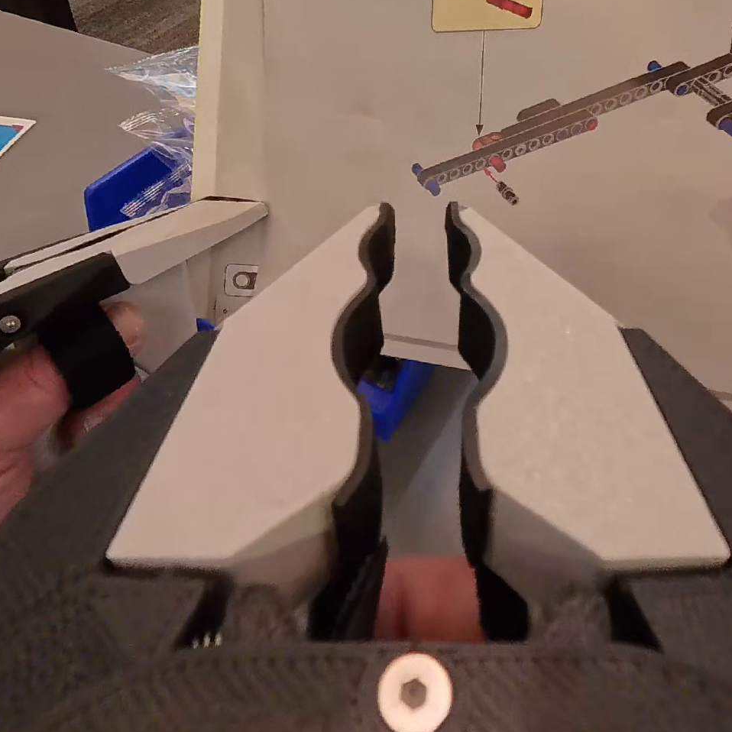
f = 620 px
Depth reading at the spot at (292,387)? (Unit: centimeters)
approx. 8.6 cm

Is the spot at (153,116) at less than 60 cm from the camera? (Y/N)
Y

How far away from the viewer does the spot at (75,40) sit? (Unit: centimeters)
approx. 68.9 cm

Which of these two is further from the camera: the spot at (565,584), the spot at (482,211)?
the spot at (482,211)

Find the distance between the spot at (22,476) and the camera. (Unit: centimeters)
approx. 23.5 cm

